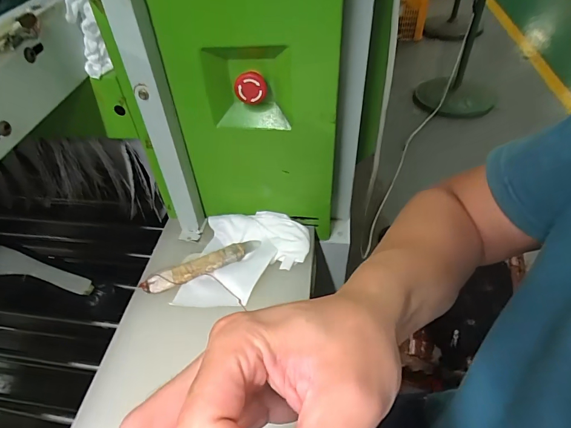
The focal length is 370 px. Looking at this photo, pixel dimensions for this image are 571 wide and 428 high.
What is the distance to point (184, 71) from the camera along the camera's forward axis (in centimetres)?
41.1

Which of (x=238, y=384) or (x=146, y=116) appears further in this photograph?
(x=146, y=116)

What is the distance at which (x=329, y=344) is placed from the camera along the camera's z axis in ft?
0.558

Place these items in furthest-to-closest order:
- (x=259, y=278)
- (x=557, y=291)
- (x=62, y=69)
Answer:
(x=259, y=278) > (x=62, y=69) > (x=557, y=291)

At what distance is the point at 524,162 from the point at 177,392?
298mm

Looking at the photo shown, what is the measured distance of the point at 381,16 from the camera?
1.426ft

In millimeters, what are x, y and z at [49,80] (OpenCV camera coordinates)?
(-247, -140, 373)

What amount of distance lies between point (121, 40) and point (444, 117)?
203.6 centimetres

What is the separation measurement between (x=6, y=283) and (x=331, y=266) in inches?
19.44

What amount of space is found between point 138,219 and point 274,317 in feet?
1.799

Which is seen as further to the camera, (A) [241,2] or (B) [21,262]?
(B) [21,262]

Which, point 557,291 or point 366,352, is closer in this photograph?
point 366,352

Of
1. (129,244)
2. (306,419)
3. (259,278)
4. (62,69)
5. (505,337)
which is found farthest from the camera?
(129,244)

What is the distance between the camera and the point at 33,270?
1.729ft

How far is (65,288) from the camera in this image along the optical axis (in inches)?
20.48

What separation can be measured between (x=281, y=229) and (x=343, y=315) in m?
0.362

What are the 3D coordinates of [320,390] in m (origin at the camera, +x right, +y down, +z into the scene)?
(0.014, 0.075, 0.160)

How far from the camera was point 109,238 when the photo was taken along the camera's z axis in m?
0.629

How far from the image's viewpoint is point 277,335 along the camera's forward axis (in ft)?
0.566

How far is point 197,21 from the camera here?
419 millimetres

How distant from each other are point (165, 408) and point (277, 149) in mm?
372

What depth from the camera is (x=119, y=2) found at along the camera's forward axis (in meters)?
0.347

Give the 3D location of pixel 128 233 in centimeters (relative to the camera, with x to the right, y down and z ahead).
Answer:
(-28.4, 3.6, 65.1)
